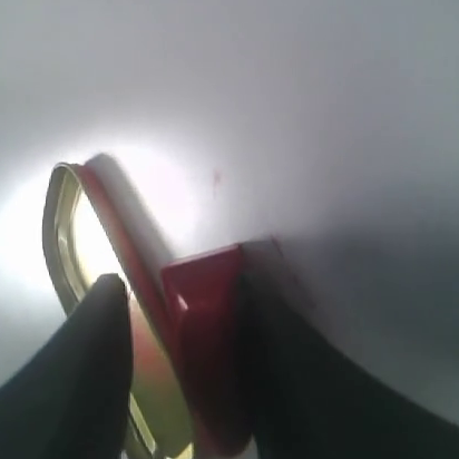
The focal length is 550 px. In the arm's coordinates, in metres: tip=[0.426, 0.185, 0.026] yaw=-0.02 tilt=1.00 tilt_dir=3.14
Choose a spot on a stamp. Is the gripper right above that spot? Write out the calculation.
Stamp: at (206, 358)
Spot straight below the gripper: (225, 309)
Error right in the picture ~ 0.016 m (measured parallel to the ground, though from here the point appears left of the landing spot)
Error up in the picture ~ 0.005 m (measured parallel to the ground, though from here the point appears below the landing spot)
Picture right, in the arm's axes = (cos(yaw), sin(yaw)) = (cos(-0.02), sin(-0.02)) = (1.000, -0.020)
Picture up, in the arm's axes = (-sin(yaw), cos(yaw)) = (0.020, 1.000)
Move = error right * picture right + error up * picture up = 0.016 * (1.000, -0.020) + 0.005 * (0.020, 1.000) = (0.016, 0.005) m
Target = tip + move = (0.426, 0.185) + (0.016, 0.005) = (0.442, 0.190) m
Distance to move = sqrt(0.016**2 + 0.005**2) = 0.017 m
Lined up (within 0.02 m)? 0.017 < 0.02, so yes
